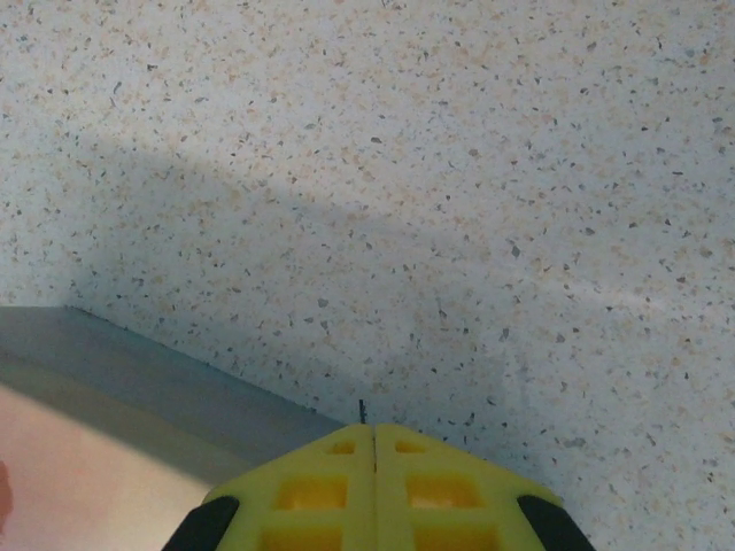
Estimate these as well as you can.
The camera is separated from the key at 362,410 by 0.175 m.
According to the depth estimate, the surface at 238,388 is 0.167 m from the camera.
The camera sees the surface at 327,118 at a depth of 0.188 m.
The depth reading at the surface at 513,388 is 0.169 m.
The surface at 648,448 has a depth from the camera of 0.161 m.
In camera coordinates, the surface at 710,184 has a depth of 0.164 m.
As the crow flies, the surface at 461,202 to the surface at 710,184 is 0.091 m.
